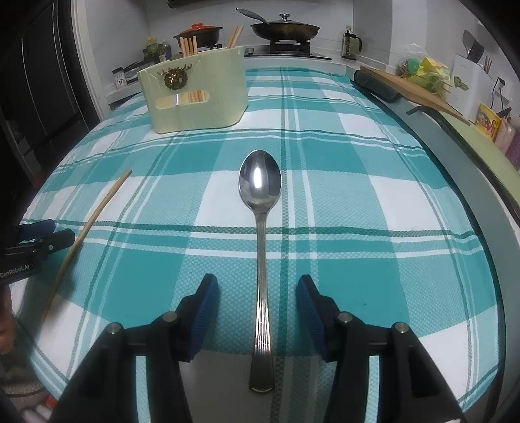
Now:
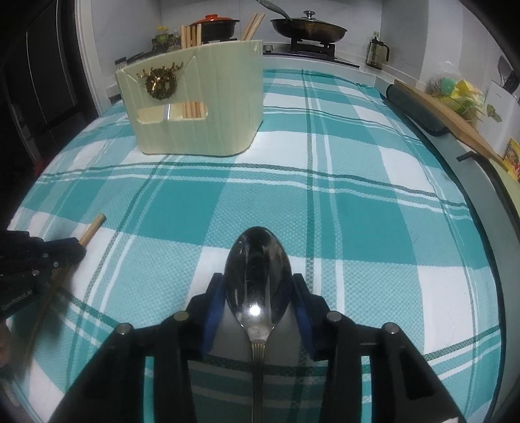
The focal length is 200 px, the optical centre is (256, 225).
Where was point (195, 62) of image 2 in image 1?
[200, 63]
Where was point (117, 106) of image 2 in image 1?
[120, 109]
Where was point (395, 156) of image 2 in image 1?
[351, 117]
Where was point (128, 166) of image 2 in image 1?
[147, 142]
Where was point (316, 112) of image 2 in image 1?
[290, 96]
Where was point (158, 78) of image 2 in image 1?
[174, 75]
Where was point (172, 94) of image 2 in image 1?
[184, 86]
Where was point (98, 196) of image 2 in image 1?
[124, 162]
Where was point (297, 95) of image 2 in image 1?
[275, 86]
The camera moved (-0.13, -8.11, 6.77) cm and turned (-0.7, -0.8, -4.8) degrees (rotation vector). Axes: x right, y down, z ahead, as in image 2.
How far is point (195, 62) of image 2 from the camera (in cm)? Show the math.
In image 1: (200, 63)
Lens distortion: too large to triangulate
Depth by eye ≈ 12.3 cm
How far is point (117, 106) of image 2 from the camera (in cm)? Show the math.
In image 1: (120, 109)
Lens distortion: too large to triangulate
Depth by eye ≈ 42.7 cm
